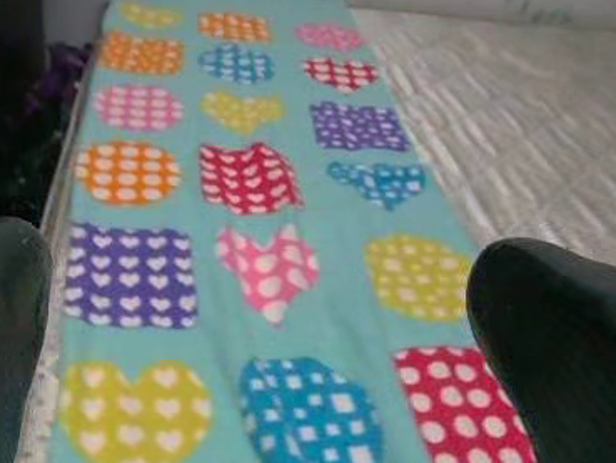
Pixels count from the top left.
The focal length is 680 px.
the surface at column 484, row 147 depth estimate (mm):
1001
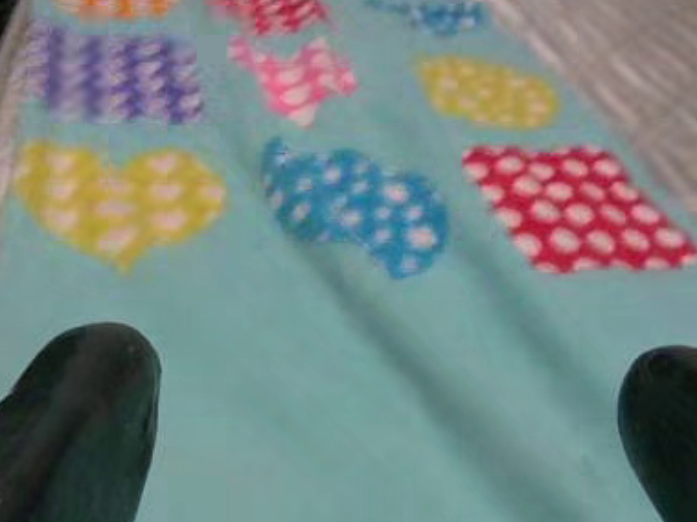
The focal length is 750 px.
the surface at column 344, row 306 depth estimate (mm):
378
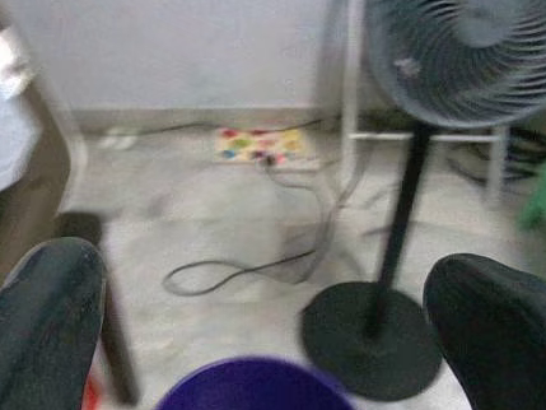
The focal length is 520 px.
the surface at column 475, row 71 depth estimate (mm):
609
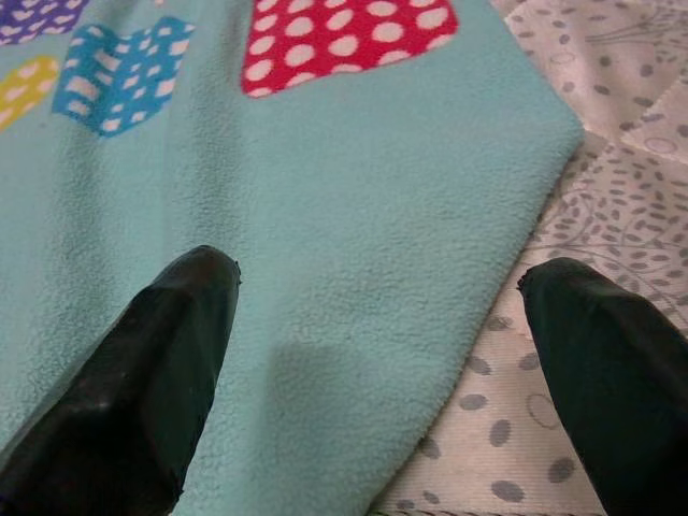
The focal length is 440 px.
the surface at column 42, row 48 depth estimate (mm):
370
